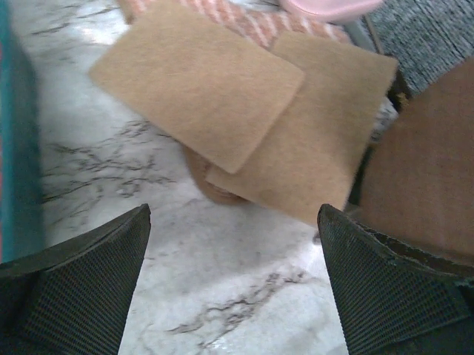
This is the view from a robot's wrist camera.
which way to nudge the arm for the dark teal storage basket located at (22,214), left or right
left
